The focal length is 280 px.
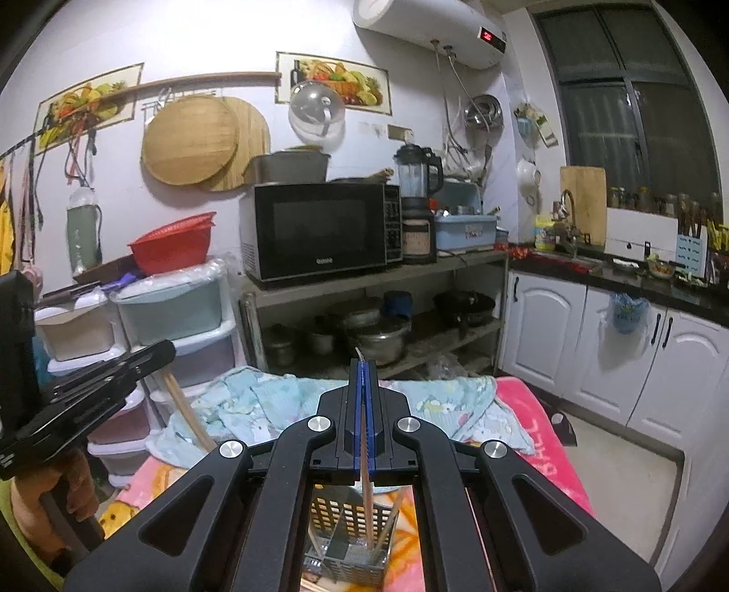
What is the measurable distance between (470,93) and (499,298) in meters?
1.333

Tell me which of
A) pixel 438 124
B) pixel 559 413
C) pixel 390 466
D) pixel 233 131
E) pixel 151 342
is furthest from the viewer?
pixel 438 124

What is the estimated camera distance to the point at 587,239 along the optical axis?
121.7cm

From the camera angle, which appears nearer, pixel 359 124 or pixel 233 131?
pixel 233 131

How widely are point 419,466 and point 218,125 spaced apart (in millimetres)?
1137

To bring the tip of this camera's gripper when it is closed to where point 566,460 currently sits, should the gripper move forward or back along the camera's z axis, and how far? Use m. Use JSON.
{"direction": "forward", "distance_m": 0.207}

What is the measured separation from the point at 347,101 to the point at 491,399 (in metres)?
1.289

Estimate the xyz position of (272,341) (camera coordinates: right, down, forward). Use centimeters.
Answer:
(-33.5, 15.6, 100.3)

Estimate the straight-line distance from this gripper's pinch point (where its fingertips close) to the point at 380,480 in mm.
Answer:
64

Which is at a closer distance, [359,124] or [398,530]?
[398,530]

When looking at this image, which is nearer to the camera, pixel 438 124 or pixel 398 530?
pixel 398 530

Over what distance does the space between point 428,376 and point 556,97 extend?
6.211 ft

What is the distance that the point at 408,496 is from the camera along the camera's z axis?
1.141ft

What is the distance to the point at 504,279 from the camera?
1.269m

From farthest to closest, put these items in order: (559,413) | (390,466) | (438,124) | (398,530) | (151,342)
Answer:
(438,124), (559,413), (151,342), (398,530), (390,466)

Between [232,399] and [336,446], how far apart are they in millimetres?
591

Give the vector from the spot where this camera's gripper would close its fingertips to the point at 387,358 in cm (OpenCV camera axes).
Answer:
(9.0, 17.3, 85.7)

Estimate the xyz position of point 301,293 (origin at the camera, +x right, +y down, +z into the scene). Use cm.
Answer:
(-16.3, -1.5, 75.0)

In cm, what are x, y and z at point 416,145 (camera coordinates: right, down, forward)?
(20.1, -56.9, 91.3)

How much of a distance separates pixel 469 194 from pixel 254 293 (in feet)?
3.713

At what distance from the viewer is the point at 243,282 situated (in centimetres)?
76.3

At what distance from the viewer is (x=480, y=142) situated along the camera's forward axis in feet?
4.562

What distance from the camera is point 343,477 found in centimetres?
6.7

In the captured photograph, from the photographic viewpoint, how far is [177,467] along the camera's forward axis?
1.220 ft

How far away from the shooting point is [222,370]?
754 millimetres

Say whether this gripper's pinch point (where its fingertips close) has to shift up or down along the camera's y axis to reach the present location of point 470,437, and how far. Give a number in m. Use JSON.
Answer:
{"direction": "down", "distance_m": 0.221}

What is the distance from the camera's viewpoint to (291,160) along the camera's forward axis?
0.670 meters
